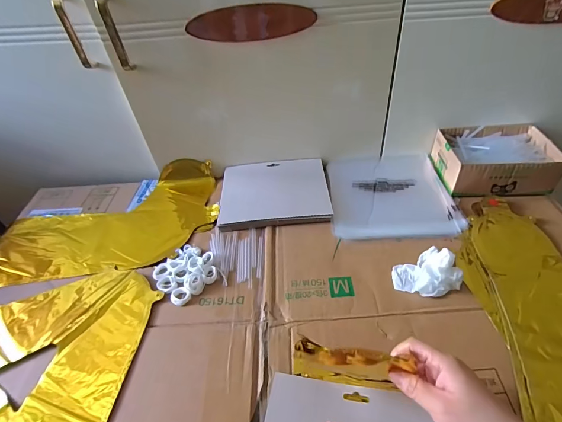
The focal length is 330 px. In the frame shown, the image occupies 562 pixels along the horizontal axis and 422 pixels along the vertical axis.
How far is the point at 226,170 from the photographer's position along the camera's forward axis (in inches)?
26.69

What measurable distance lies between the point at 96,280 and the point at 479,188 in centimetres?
65.1

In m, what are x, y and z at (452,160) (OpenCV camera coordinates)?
(0.309, -0.090, 0.577)

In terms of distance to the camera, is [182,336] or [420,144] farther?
[420,144]

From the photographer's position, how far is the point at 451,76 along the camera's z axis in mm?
660

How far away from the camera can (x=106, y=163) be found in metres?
1.207

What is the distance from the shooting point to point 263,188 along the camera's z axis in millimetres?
646

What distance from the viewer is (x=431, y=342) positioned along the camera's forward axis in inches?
15.98

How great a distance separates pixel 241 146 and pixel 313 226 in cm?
25.5

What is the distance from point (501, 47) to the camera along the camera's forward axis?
23.87 inches

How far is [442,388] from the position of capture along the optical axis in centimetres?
28.7

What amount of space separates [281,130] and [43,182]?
773 mm

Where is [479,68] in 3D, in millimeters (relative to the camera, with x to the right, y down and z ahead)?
(397, -283, 639)

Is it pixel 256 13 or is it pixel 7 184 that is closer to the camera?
pixel 256 13

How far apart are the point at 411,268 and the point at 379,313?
8.3cm

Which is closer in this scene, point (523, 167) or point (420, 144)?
point (523, 167)

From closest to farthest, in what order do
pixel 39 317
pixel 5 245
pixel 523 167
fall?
pixel 39 317 < pixel 523 167 < pixel 5 245

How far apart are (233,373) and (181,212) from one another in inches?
12.57

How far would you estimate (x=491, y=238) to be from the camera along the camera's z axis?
19.97 inches

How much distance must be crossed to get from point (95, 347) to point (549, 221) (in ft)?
2.325

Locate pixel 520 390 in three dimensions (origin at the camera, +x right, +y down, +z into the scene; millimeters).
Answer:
(270, 201, 358)

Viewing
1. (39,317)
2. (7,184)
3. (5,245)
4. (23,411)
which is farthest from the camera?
(7,184)

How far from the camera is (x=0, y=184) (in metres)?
0.929
